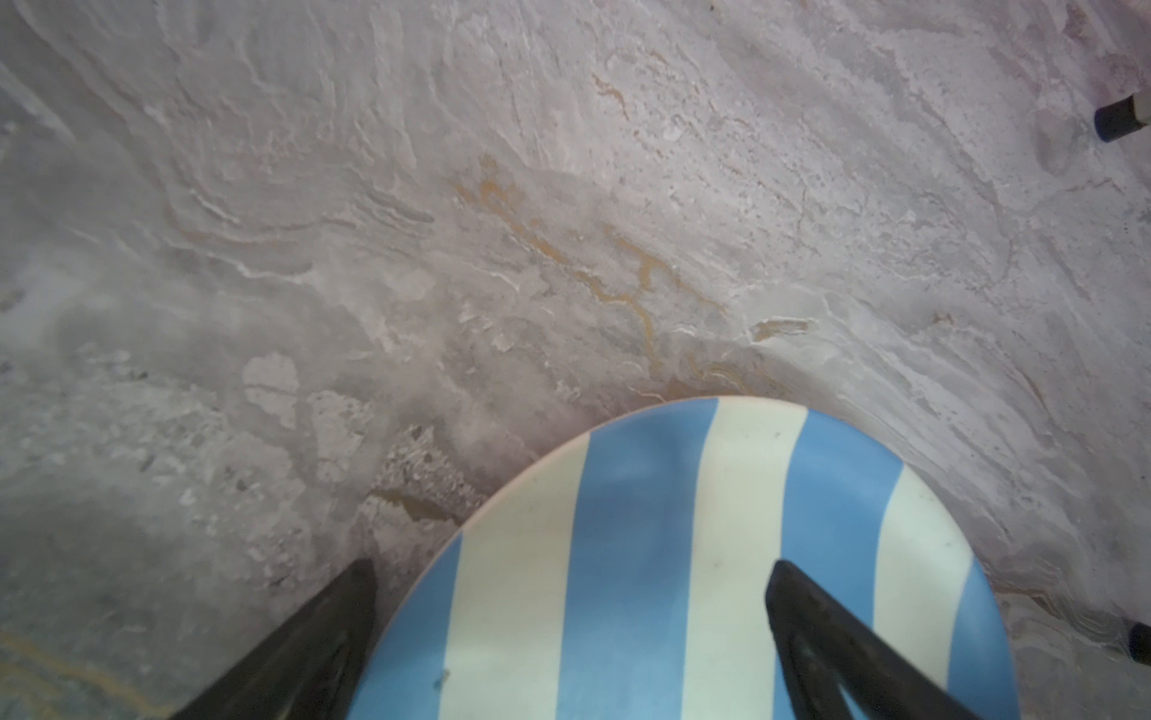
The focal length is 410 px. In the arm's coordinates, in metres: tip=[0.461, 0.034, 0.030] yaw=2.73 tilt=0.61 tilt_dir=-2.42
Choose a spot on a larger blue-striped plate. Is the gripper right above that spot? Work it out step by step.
Larger blue-striped plate: pixel (585, 608)
Where the gripper would land: (558, 571)
Gap right in the picture ~ 0.007 m
Gap up in the picture ~ -0.009 m
Picture right, in the arm's axes = (cos(yaw), sin(yaw)) = (cos(2.73), sin(2.73)) = (-0.916, 0.400)
Picture up, in the arm's axes = (-sin(yaw), cos(yaw)) = (-0.400, -0.916)
Move = gap right * picture right + gap up * picture up = 0.007 * (-0.916, 0.400) + (-0.009) * (-0.400, -0.916) = (-0.003, 0.011) m
Goal = tip + move = (0.461, 0.034) + (-0.003, 0.011) = (0.458, 0.045) m
Length of the move = sqrt((-0.003)**2 + 0.011**2) = 0.011 m
Lined up (within 0.02 m)? 0.011 < 0.02, so yes
